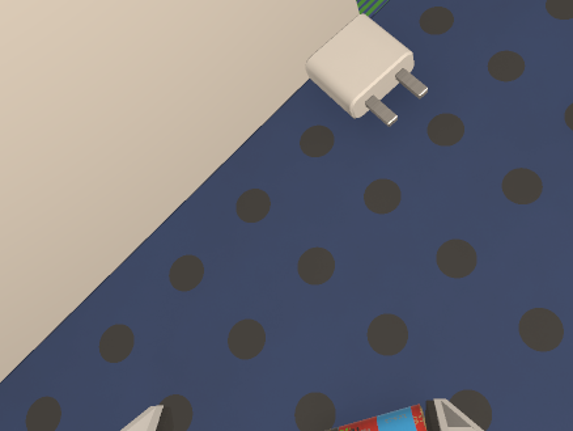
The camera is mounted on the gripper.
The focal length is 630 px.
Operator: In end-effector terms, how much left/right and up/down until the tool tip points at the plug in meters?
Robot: right 0.028 / up 0.045
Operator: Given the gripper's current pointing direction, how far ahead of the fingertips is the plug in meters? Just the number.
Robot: 0.194
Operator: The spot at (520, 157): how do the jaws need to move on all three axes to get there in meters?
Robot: right 0.104 / up 0.008 / forward 0.162
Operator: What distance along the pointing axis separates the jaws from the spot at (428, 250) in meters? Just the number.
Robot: 0.136
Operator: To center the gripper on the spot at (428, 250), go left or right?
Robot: right
